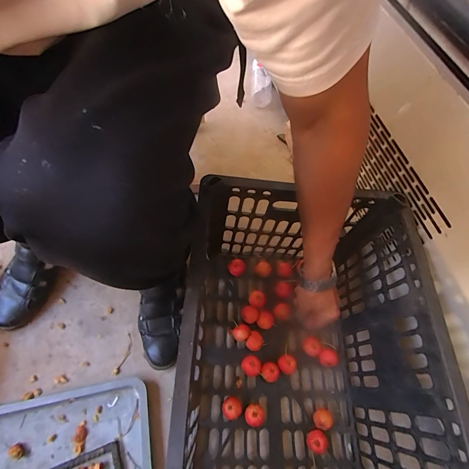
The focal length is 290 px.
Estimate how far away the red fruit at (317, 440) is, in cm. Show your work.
Edge pixels: (317, 429), (317, 455)
Physical size ~ 4.5 cm
Size in pixels = 455 - 429 = 26 px
Depth = focal length * physical size / size in pixels = 290 * 4.5 / 26 = 50.2 cm
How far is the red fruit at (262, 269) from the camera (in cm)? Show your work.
Edge pixels: (263, 260), (263, 277)
Physical size ~ 3.6 cm
Size in pixels = 277 - 260 = 17 px
Depth = focal length * physical size / size in pixels = 290 * 3.6 / 17 = 61.4 cm
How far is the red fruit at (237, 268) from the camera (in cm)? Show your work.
Edge pixels: (236, 258), (236, 277)
Physical size ~ 4.0 cm
Size in pixels = 277 - 258 = 19 px
Depth = focal length * physical size / size in pixels = 290 * 4.0 / 19 = 61.1 cm
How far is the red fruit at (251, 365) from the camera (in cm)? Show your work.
Edge pixels: (250, 354), (250, 376)
Physical size ~ 4.2 cm
Size in pixels = 376 - 354 = 22 px
Depth = focal length * physical size / size in pixels = 290 * 4.2 / 22 = 55.4 cm
